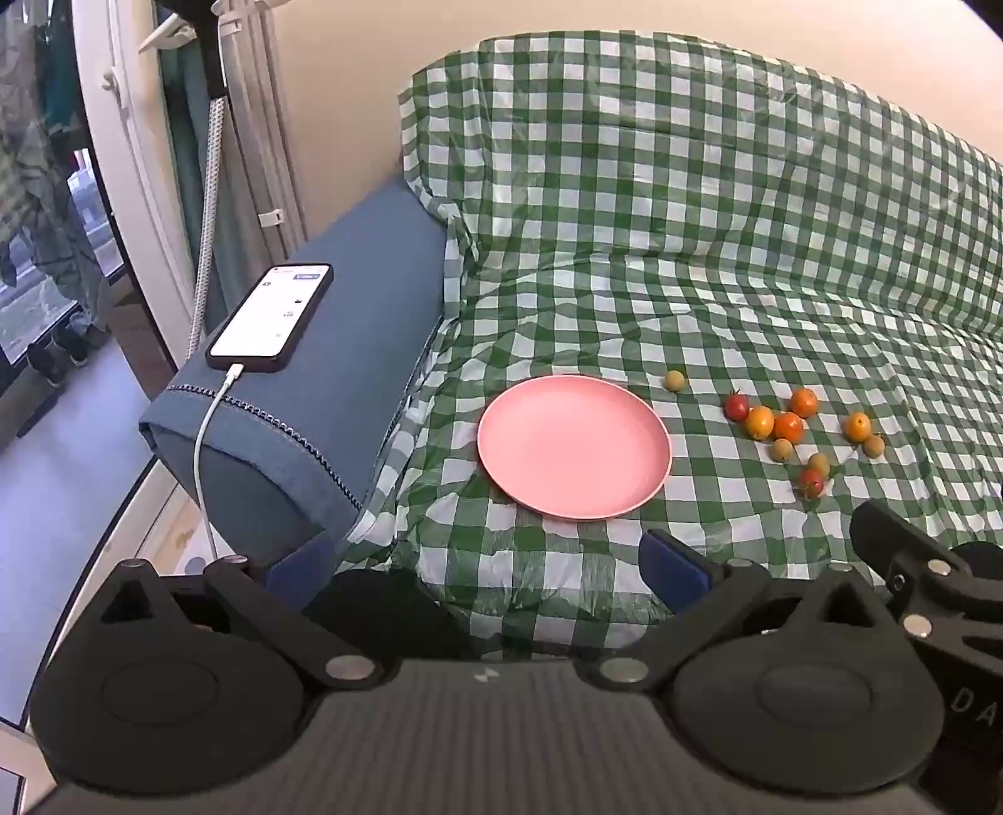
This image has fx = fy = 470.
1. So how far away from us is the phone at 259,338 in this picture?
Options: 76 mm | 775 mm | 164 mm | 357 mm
357 mm
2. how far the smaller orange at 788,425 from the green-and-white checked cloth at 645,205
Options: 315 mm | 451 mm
451 mm
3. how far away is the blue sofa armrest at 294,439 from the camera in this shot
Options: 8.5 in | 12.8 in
12.8 in
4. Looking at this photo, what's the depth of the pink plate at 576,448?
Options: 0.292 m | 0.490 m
0.490 m
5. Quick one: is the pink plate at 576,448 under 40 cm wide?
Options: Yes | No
Yes
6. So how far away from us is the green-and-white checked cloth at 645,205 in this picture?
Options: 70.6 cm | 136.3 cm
70.6 cm
